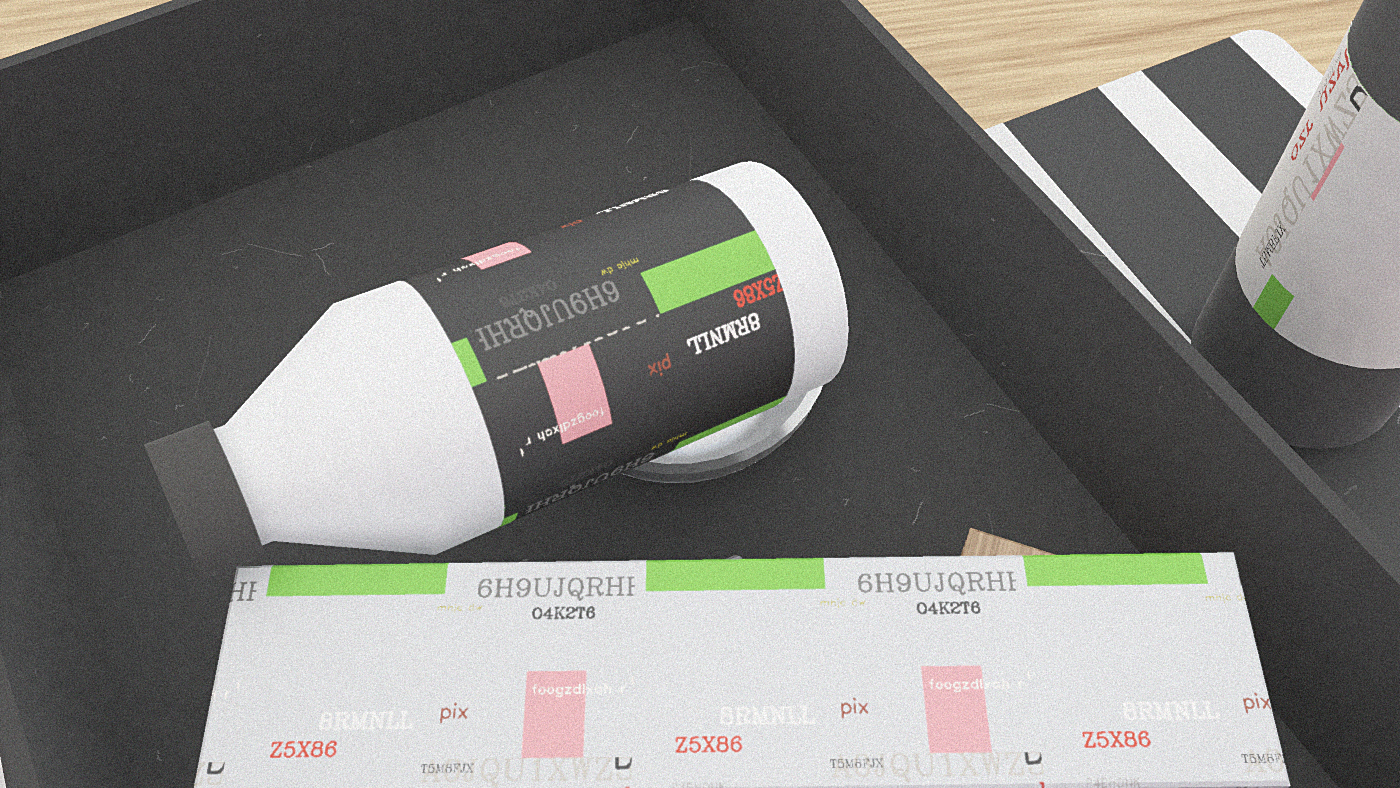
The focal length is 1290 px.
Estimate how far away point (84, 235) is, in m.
0.404
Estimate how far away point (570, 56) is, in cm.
45.3
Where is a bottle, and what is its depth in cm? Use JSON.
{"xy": [519, 376], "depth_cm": 26.2}
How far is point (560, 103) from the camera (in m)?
0.443
